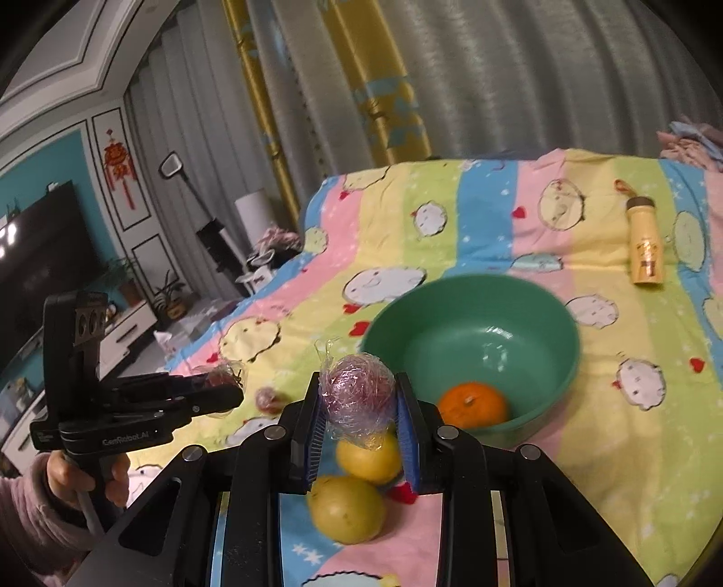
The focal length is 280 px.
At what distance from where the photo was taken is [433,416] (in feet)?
0.29

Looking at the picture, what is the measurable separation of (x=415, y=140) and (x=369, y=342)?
897mm

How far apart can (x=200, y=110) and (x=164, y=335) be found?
1.32 m

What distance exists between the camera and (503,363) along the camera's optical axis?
280mm

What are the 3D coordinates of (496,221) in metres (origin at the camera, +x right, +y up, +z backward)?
(0.259, 0.165, -0.464)

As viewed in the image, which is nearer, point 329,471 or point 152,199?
point 329,471

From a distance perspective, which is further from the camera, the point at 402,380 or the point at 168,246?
the point at 168,246

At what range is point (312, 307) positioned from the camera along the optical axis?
1.760 feet

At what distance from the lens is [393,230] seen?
61.3 cm

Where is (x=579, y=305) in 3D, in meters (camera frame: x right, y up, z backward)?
(0.306, 0.005, -0.300)

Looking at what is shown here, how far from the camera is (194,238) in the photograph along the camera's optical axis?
5.823 ft

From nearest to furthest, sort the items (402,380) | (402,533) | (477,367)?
(402,380)
(402,533)
(477,367)

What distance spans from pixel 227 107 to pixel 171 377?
5.043 feet

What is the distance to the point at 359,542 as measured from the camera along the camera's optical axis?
0.477 ft

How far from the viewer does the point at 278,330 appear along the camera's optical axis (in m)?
0.50

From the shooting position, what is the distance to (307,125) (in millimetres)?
984

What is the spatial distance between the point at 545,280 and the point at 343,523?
1.420 ft
